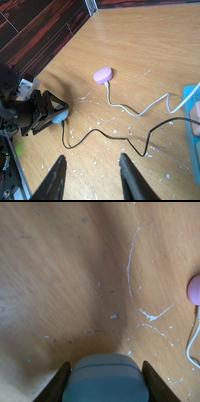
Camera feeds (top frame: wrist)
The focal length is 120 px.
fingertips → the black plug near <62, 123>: 26.9 centimetres
